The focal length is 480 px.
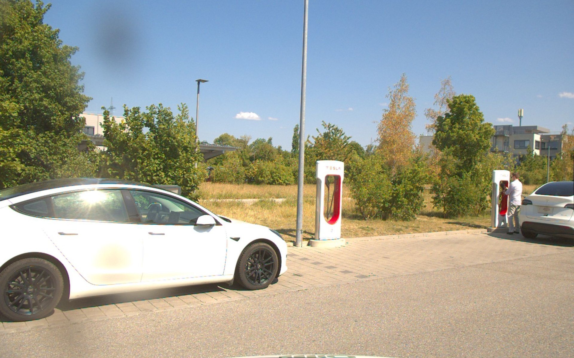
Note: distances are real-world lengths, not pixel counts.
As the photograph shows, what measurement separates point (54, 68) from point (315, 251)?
7618 millimetres

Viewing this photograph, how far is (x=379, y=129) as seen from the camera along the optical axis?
36229 mm

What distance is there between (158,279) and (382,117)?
31498 mm

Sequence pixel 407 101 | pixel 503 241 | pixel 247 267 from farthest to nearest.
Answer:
pixel 407 101
pixel 503 241
pixel 247 267

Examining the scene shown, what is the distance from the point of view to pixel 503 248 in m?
11.5

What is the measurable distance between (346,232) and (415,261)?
3058mm

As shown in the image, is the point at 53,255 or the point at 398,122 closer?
the point at 53,255

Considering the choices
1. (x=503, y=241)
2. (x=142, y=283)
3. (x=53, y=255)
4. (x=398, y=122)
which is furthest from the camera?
(x=398, y=122)

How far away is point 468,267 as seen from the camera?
8.89m

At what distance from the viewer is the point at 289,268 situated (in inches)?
287

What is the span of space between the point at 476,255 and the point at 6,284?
28.7 ft

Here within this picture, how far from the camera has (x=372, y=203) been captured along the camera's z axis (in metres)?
15.0

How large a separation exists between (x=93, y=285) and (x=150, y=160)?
5.18 metres

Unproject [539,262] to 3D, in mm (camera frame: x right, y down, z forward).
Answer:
(4947, 1652, 9650)

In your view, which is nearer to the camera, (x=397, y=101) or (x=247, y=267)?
(x=247, y=267)

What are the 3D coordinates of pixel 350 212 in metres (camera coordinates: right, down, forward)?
(1.96, 1.16, 16.01)

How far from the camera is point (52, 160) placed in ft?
38.1

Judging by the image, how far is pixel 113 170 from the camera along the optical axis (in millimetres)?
10298

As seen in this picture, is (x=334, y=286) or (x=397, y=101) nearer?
(x=334, y=286)

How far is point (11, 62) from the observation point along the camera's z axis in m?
10.9

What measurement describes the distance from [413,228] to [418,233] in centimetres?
73

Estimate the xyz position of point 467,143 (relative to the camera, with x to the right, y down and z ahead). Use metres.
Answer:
(8.87, -1.55, 24.33)

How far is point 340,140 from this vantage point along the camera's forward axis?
139 feet
